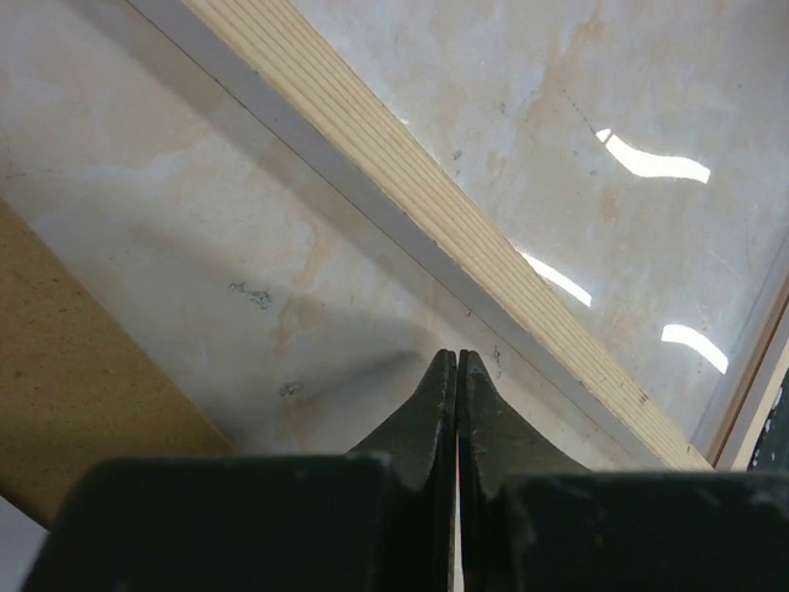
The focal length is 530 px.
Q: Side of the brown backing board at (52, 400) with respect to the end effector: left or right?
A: Left
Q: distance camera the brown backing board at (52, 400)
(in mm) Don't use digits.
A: One hundred one millimetres
